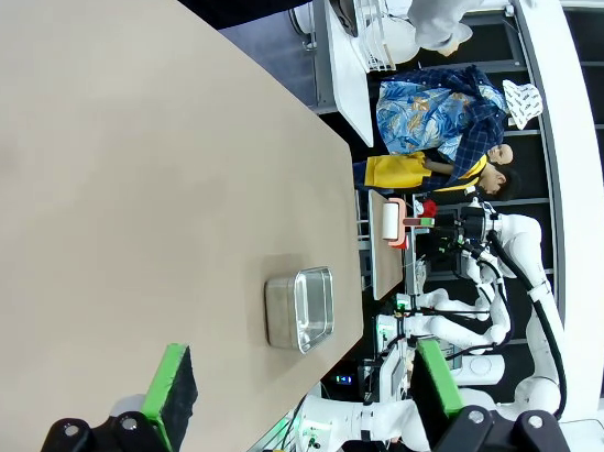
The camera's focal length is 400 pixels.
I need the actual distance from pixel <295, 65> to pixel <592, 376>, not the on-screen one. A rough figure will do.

roughly 446 centimetres

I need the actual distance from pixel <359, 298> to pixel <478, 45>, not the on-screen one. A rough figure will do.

roughly 476 centimetres

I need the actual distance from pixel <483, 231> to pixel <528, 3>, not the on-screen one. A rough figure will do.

roughly 466 centimetres

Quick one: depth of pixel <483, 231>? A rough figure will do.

102 centimetres from the camera.

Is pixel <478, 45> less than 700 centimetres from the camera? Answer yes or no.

Yes

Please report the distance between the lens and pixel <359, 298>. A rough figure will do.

Somewhere near 115 centimetres.

